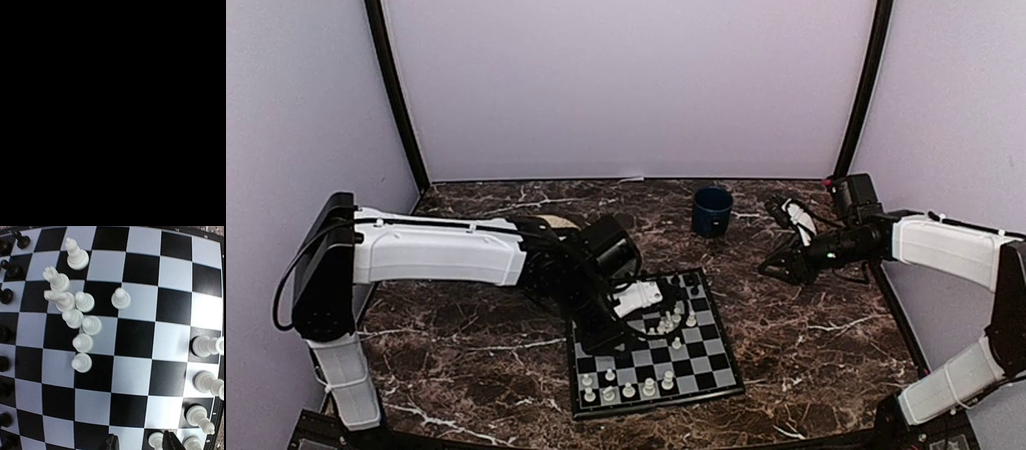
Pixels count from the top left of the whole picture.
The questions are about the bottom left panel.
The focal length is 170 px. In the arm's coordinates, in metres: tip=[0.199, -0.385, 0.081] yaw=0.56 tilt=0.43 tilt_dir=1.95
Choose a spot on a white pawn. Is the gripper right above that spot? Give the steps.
White pawn: pixel (155, 442)
Where the gripper would land: (135, 410)
Offset right in the picture ~ 0.017 m
Offset up in the picture ~ -0.029 m
Picture right, in the arm's axes = (cos(yaw), sin(yaw)) = (cos(0.56), sin(0.56)) = (0.847, 0.531)
Picture up, in the arm's axes = (-sin(yaw), cos(yaw)) = (-0.531, 0.847)
Move = offset right * picture right + offset up * picture up = 0.017 * (0.847, 0.531) + (-0.029) * (-0.531, 0.847) = (0.030, -0.016) m
New position = tip + move = (0.199, -0.385) + (0.030, -0.016) = (0.229, -0.401) m
Length of the move = sqrt(0.030**2 + (-0.016)**2) = 0.034 m
Lined up (within 0.02 m)? 0.034 >= 0.02, so no
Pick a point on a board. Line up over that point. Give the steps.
Board: pixel (174, 307)
Where the gripper would land: (135, 410)
Offset right in the picture ~ 0.035 m
Offset up in the picture ~ 0.090 m
Picture right, in the arm's axes = (cos(yaw), sin(yaw)) = (cos(0.56), sin(0.56)) = (0.847, 0.531)
Picture up, in the arm's axes = (-sin(yaw), cos(yaw)) = (-0.531, 0.847)
Move = offset right * picture right + offset up * picture up = 0.035 * (0.847, 0.531) + 0.090 * (-0.531, 0.847) = (-0.018, 0.095) m
New position = tip + move = (0.199, -0.385) + (-0.018, 0.095) = (0.181, -0.290) m
Length of the move = sqrt((-0.018)**2 + 0.095**2) = 0.097 m
Lined up before the move (within 0.02 m)? 0.097 >= 0.02, so no
